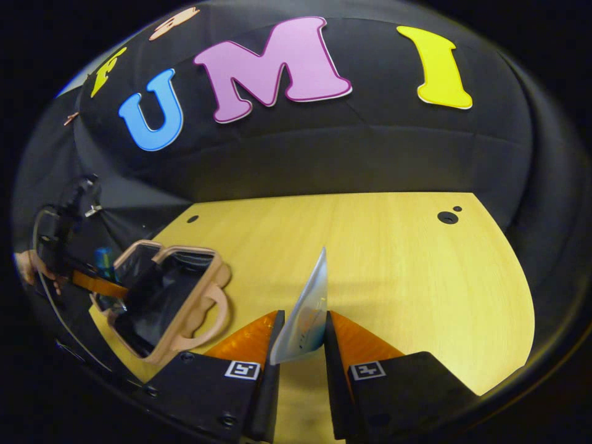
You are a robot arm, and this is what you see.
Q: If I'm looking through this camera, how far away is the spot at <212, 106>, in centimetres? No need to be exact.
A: 41
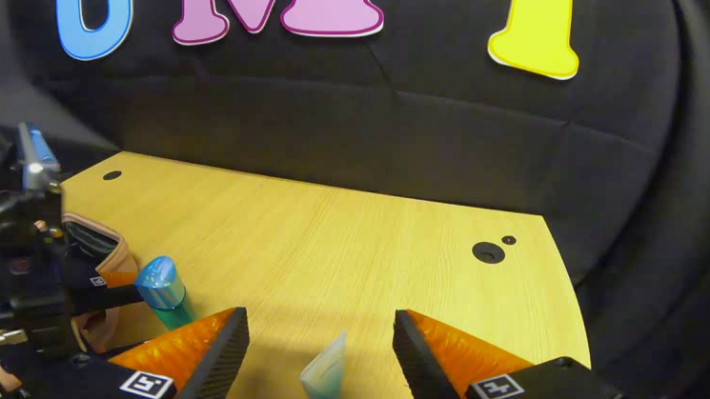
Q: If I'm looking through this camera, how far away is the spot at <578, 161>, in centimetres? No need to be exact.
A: 42
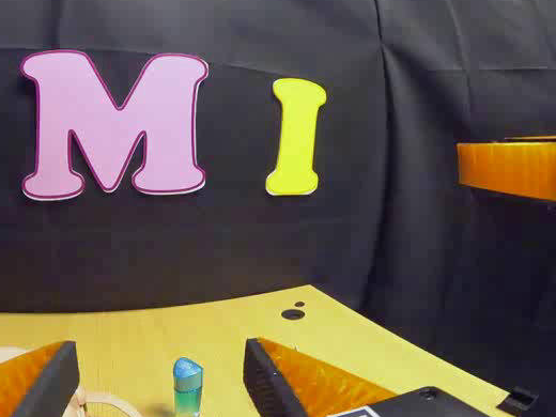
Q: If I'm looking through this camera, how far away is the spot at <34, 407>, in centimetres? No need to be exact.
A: 7
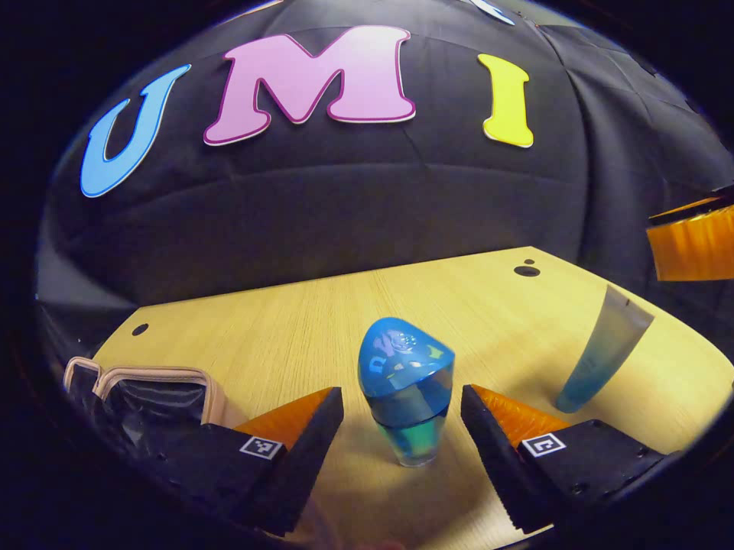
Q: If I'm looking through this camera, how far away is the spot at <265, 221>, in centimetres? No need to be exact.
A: 39
